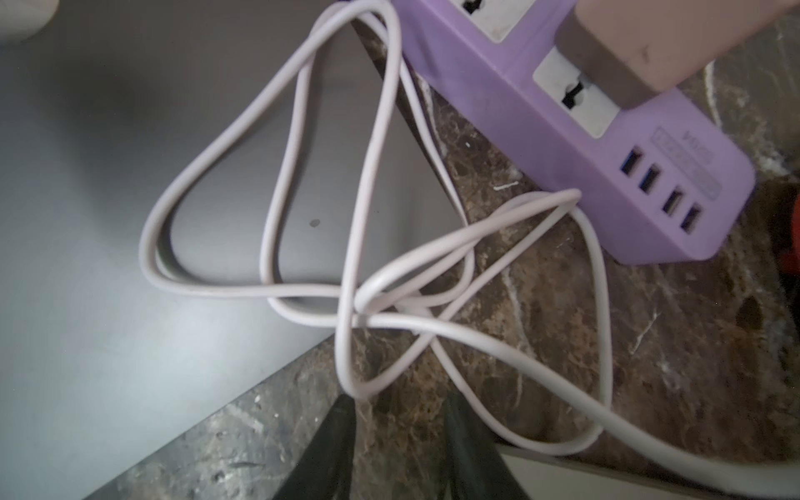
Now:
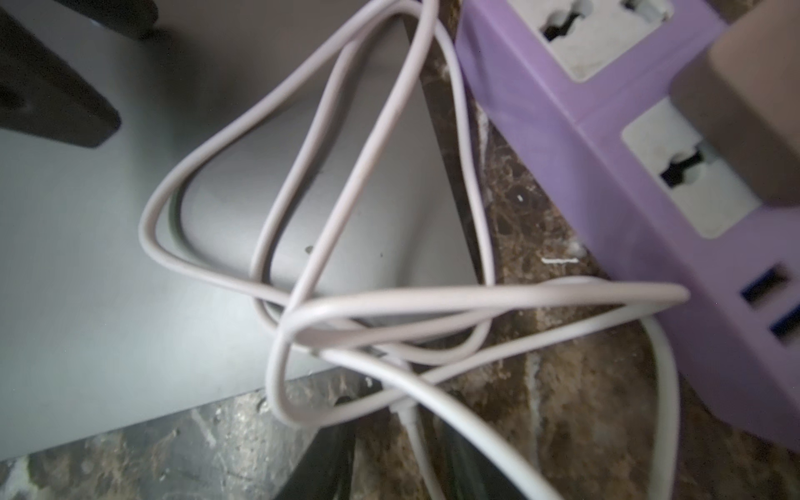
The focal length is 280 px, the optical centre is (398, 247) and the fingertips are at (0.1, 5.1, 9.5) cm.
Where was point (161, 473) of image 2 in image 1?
[216, 476]
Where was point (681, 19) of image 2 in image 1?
out of view
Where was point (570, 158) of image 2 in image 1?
[502, 102]
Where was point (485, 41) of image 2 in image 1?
[424, 21]
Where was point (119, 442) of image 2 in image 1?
[158, 468]
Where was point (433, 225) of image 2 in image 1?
[421, 188]
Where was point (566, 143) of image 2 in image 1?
[497, 92]
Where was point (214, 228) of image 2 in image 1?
[212, 250]
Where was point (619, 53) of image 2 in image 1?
[519, 17]
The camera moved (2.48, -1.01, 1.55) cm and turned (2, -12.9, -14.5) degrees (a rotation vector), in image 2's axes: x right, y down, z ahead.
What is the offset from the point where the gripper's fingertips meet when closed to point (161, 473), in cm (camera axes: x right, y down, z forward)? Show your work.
Same point in image 1: (216, 476)
Lens distortion: small
Without the rotation = (216, 476) rotated by (-2, 12.9, 14.5) degrees = (247, 421)
Parallax in x = 247 − 161 = 86 px
Pixels from centre = 247 − 398 = -151 px
Depth = (focal length × move right − pixels from centre × move ahead) / parallax = (280 × 2.48 − (-151) × 1.55) / 86 = (694.4 − (-234.05)) / 86 = 928.45 / 86 = 10.8 cm
Right of the camera ≈ -9.2 cm
Down from the camera ≈ 8.2 cm
From the fingertips = (right, down, depth) − fingertips = (-9.2, 8.2, 10.8) − (0.1, 5.1, 9.5) = (-9.3, 3.1, 1.3) cm
If I closed now, would that point be between the fingertips? no
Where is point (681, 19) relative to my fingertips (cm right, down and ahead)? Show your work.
Same point in image 1: out of view, so can't triangulate
Estimated depth ≈ 7.7 cm
Right of the camera ≈ 7.8 cm
Down from the camera ≈ -5.9 cm
From the fingertips = (right, down, depth) − fingertips = (7.8, -5.9, 7.7) − (0.1, 5.1, 9.5) = (7.7, -11.0, -1.8) cm
If I closed now, would that point be between the fingertips? no
